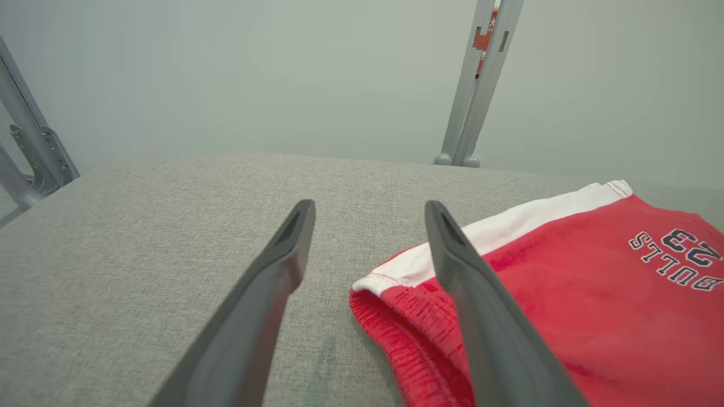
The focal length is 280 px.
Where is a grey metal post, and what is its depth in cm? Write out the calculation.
Position in the image: (481, 84)
Opposite edges: (459, 76), (495, 86)
Size in pixels = √((495 − 459)² + (86 − 76)²) = 37 px
Actual size ≈ 7.8 cm
Depth = focal length × actual size / size in pixels = 280 × 7.8 / 37 = 59.0 cm
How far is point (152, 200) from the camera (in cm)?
25.0
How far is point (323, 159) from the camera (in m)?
0.348
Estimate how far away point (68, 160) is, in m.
0.692
